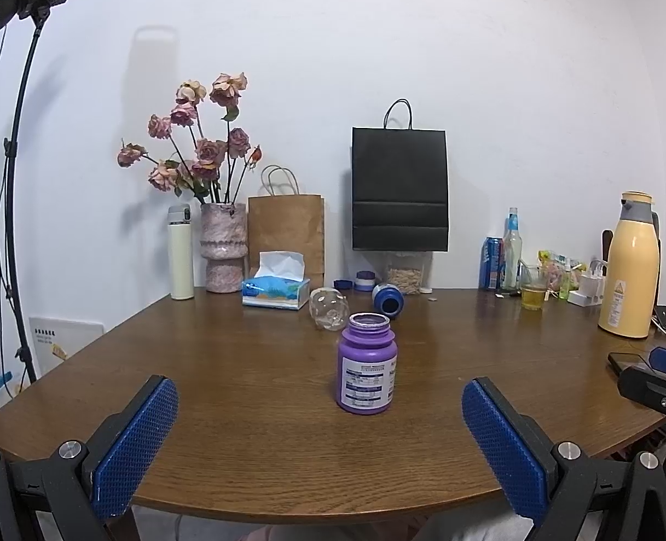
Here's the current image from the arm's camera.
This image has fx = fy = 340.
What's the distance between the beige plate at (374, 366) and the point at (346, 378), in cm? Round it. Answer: I don't see any beige plate in this image.
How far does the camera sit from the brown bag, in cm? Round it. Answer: 89 centimeters
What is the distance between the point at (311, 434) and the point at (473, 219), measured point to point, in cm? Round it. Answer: 88 centimeters
